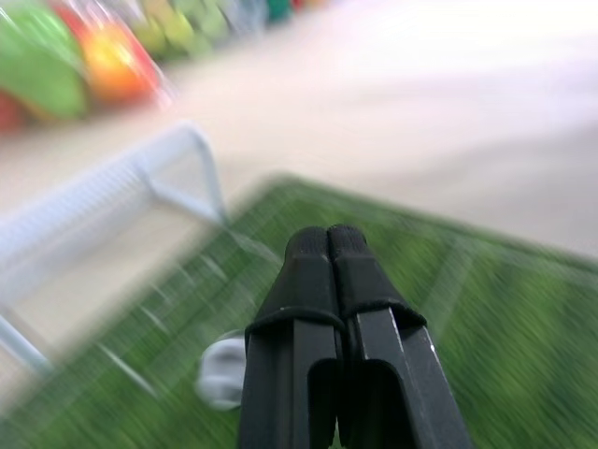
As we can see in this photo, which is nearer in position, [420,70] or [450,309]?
[450,309]

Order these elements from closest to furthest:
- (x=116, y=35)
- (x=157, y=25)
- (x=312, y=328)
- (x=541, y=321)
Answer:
(x=312, y=328) < (x=541, y=321) < (x=116, y=35) < (x=157, y=25)

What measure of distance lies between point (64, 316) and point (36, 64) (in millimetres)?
251

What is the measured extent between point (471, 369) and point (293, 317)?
0.324 feet

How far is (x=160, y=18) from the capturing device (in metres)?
0.446

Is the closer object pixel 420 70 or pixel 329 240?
pixel 329 240

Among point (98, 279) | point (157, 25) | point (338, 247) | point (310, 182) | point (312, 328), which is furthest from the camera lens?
point (157, 25)

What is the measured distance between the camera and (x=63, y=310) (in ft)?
0.610

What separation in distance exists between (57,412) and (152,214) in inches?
5.29

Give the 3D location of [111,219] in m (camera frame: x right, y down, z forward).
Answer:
(-0.128, -0.005, 0.251)

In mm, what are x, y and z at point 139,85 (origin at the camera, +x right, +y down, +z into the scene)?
(-159, -140, 364)

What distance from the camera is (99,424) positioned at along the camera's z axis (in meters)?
0.133

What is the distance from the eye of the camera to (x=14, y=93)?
321 mm

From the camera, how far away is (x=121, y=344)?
0.162 m

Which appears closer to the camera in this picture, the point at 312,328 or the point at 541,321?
the point at 312,328

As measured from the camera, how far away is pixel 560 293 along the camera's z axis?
0.489 feet

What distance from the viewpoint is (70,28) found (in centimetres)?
31.7

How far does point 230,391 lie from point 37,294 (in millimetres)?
136

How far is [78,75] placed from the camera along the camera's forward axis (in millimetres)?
324

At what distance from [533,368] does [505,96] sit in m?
0.263

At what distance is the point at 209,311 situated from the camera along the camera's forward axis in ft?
0.561

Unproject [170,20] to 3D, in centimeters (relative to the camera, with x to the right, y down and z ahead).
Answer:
(-15.9, -25.5, 45.1)

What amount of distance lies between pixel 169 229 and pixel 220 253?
0.157 feet
